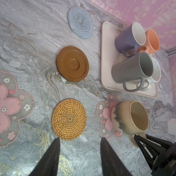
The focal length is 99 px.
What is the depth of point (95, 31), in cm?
39.3
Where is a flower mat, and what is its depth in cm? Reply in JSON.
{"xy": [104, 116], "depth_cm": 35.0}
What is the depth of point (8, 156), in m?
0.214
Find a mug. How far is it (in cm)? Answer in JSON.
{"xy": [131, 117], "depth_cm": 27.8}
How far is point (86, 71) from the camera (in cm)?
33.1
